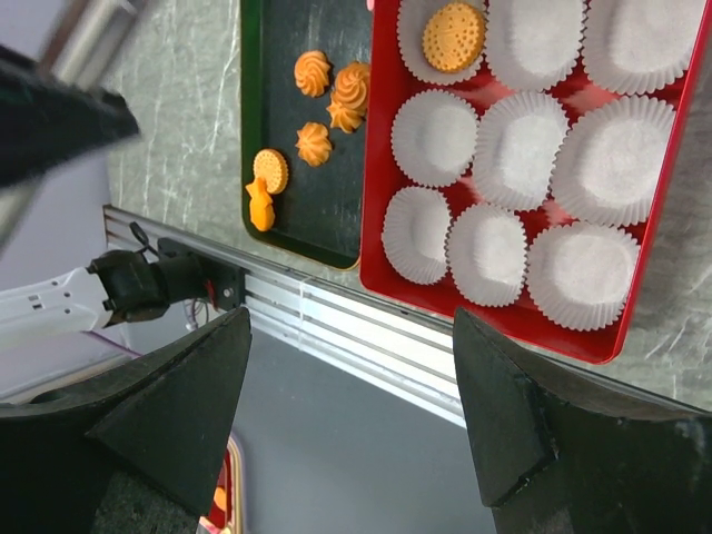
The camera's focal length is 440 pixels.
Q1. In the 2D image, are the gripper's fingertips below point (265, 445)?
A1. No.

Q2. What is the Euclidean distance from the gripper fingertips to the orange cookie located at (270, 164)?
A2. 364 millimetres.

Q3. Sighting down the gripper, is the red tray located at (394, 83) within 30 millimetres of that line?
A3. no

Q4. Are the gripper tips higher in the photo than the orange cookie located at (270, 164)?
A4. No.

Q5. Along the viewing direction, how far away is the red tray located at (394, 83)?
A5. That's 343 millimetres.

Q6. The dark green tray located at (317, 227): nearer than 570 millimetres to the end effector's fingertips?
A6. yes

